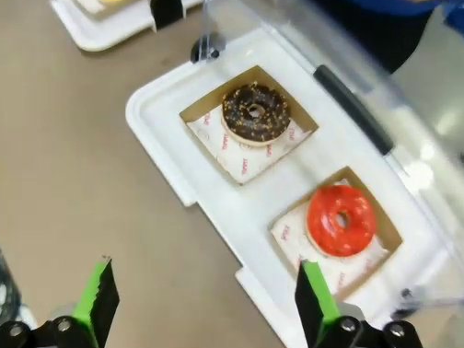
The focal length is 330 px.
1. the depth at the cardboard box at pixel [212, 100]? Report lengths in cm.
45.4
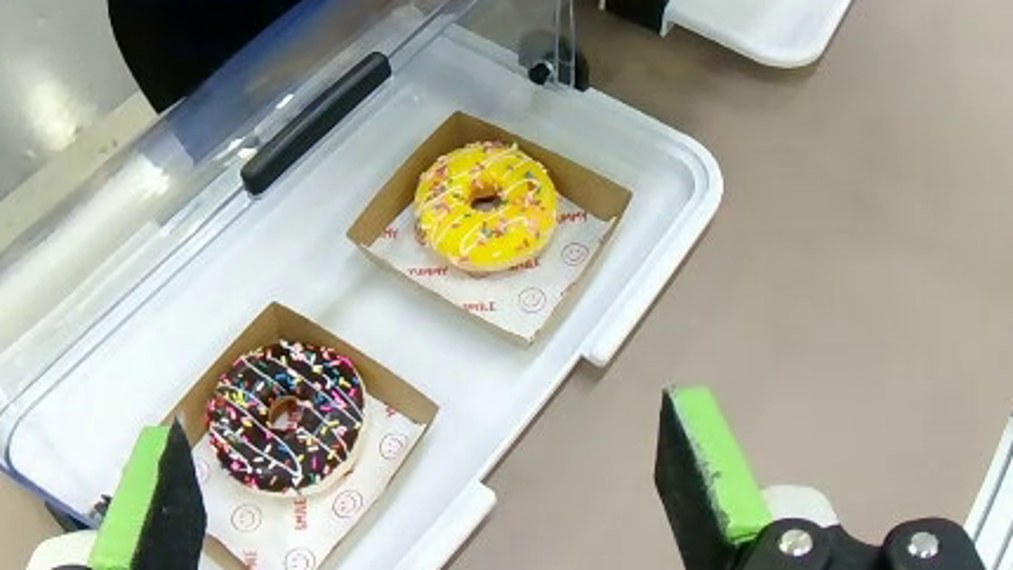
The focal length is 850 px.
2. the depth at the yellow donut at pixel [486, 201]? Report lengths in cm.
55.7
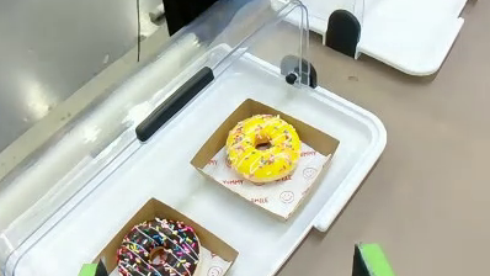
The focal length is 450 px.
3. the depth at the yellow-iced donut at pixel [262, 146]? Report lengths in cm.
55.8
